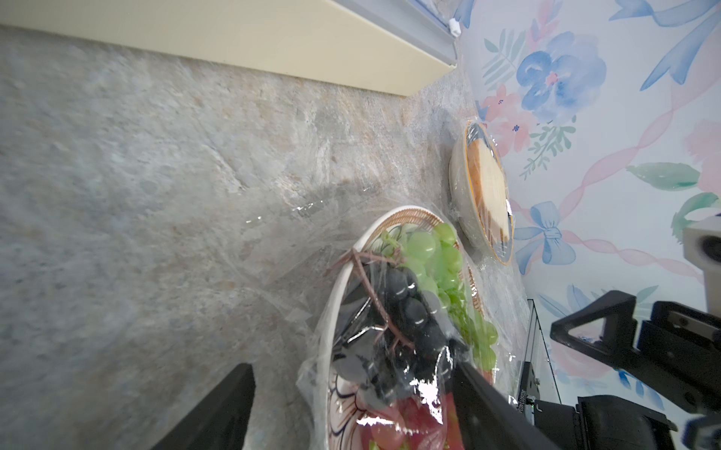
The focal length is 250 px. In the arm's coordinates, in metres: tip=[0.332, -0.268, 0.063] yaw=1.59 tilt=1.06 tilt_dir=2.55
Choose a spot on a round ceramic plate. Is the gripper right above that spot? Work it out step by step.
Round ceramic plate: pixel (406, 218)
Going straight down, the gripper lands at: (285, 358)
Gap right in the picture ≈ 0.056 m
Gap up in the picture ≈ 0.075 m
Picture right, in the arm's axes = (cos(yaw), sin(yaw)) = (cos(1.59), sin(1.59)) = (-0.019, 1.000)
Picture up, in the arm's axes = (-sin(yaw), cos(yaw)) = (-1.000, -0.019)
Move = gap right * picture right + gap up * picture up = 0.056 * (-0.019, 1.000) + 0.075 * (-1.000, -0.019) = (-0.076, 0.055) m
Target = tip + move = (0.332, -0.268) + (-0.076, 0.055) = (0.256, -0.213) m
Length of the move = sqrt((-0.076)^2 + 0.055^2) = 0.094 m
Lined up (within 0.02 m)? 0.094 >= 0.02, so no
